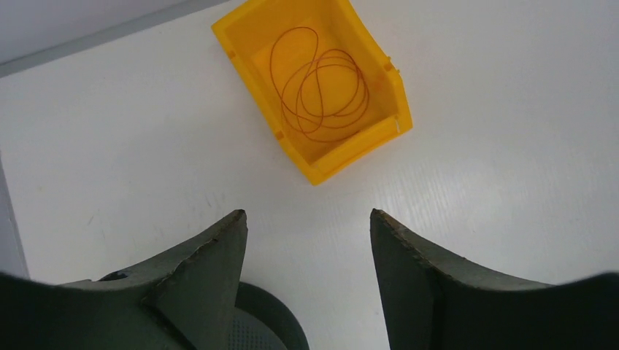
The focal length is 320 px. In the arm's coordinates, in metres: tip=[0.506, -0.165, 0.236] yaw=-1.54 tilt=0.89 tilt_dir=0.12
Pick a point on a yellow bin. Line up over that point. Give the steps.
Yellow bin: pixel (379, 138)
Where the gripper would land: (330, 198)
Error right in the picture: about 0.051 m
Error up in the picture: about 0.063 m
Picture right, in the arm's axes = (cos(yaw), sin(yaw)) = (cos(-1.54), sin(-1.54)) = (0.031, -1.000)
Picture up, in the arm's axes = (-sin(yaw), cos(yaw)) = (1.000, 0.031)
Move = error right * picture right + error up * picture up = 0.051 * (0.031, -1.000) + 0.063 * (1.000, 0.031) = (0.065, -0.049) m
Goal = tip + move = (0.506, -0.165) + (0.065, -0.049) = (0.571, -0.214) m
Distance to move = sqrt(0.065^2 + (-0.049)^2) = 0.081 m
Lined up before moving (within 0.02 m)? 0.081 >= 0.02, so no
